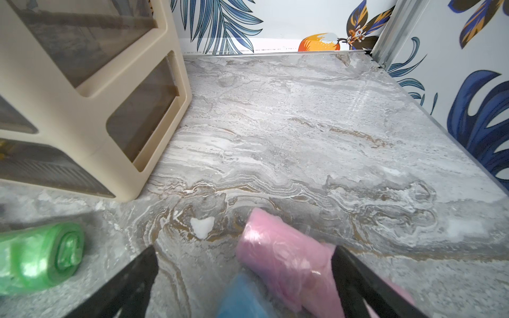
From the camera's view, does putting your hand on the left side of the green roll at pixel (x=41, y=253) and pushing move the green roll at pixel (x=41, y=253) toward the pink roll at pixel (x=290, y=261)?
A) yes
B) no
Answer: A
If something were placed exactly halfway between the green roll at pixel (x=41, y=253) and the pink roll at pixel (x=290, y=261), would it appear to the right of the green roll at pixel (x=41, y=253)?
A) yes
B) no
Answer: A
